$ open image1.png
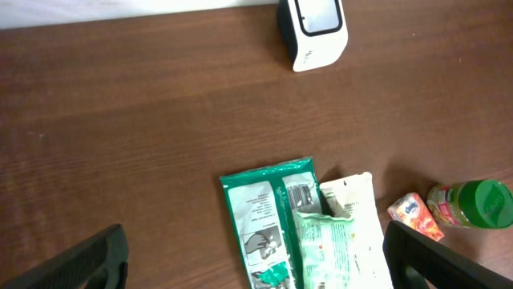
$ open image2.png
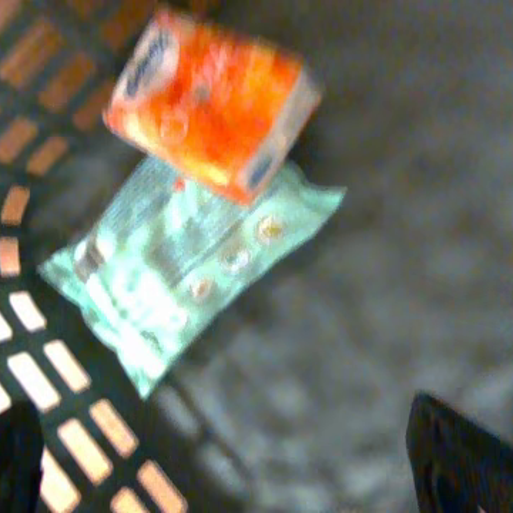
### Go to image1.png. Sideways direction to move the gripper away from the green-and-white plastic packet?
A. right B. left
B

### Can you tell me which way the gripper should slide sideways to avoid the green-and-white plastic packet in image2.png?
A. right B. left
A

